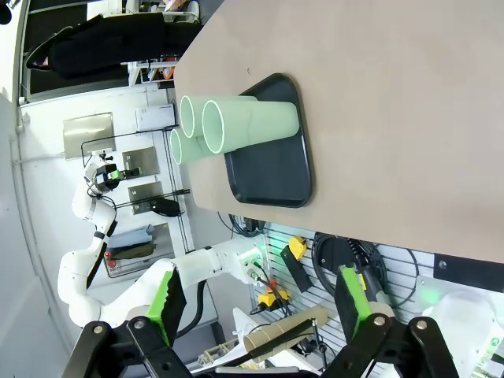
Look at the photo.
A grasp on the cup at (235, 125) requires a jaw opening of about 0.07 m.
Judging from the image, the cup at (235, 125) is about 0.17 m long.
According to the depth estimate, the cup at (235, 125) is 0.43 m from the camera.
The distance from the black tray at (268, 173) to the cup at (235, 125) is 0.22 m.
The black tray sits 0.63 m from the camera.
